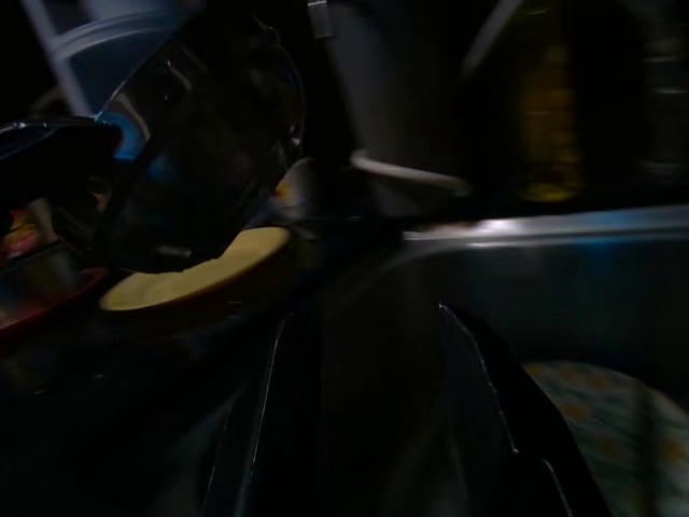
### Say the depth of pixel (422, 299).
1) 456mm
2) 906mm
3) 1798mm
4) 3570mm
1

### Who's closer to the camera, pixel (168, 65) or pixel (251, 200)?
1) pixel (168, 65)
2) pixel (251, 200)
1

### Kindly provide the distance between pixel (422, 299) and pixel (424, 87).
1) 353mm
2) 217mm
2

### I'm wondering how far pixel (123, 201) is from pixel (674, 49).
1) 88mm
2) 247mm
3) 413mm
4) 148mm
3

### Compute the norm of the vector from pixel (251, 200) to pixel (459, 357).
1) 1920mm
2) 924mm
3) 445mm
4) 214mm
4

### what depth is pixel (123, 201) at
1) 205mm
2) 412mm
1

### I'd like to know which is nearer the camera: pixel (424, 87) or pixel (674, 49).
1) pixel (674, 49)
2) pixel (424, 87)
1

